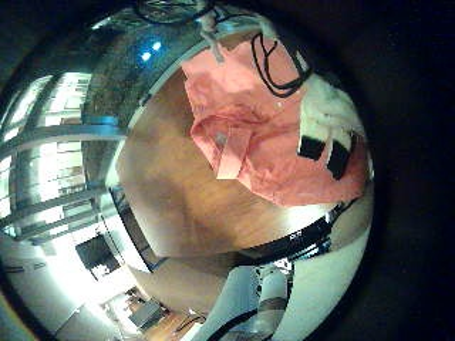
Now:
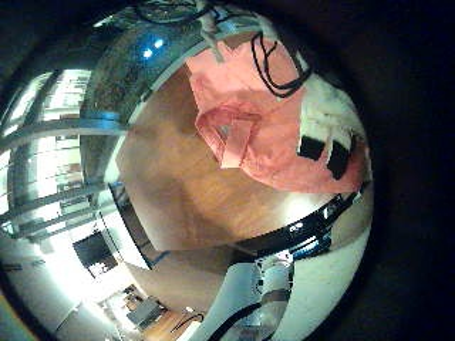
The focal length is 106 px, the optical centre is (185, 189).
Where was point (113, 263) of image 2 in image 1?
[115, 265]
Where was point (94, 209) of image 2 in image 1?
[96, 212]
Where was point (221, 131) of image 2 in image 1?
[217, 140]
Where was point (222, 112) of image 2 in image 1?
[219, 120]
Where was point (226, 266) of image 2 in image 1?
[228, 269]
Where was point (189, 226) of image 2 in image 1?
[189, 233]
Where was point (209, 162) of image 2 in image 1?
[208, 170]
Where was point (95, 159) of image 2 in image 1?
[97, 163]
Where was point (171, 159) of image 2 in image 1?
[169, 166]
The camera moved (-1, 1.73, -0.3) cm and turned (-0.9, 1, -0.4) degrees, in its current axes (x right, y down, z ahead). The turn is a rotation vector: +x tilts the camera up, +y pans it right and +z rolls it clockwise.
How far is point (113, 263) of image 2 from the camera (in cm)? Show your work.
Same point in image 1: (115, 265)
Lens distortion: too large to triangulate
Estimated depth: about 423.3 cm
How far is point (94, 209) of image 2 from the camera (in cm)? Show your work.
Same point in image 1: (96, 212)
Lens distortion: too large to triangulate
Estimated depth: about 233.0 cm
